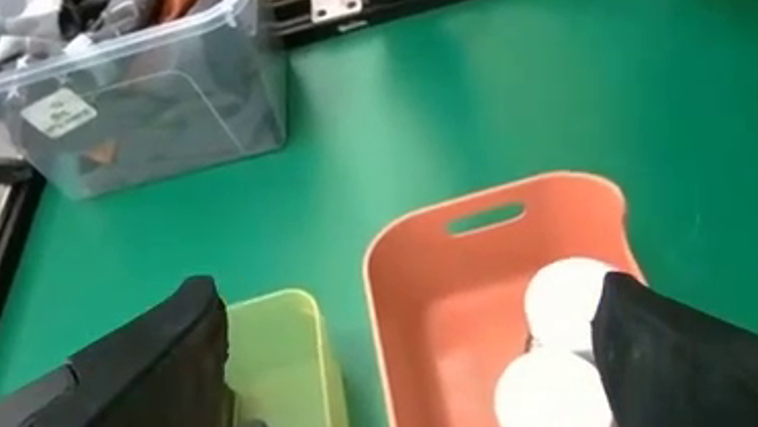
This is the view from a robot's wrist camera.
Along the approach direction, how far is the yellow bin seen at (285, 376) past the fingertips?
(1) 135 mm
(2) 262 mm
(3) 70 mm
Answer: (2) 262 mm
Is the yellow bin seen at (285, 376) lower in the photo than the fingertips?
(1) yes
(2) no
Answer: (1) yes
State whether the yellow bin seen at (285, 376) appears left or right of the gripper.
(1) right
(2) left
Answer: (2) left
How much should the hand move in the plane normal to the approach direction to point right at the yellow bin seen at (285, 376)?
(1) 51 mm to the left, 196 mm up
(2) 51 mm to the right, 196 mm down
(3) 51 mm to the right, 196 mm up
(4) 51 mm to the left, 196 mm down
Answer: (4) 51 mm to the left, 196 mm down
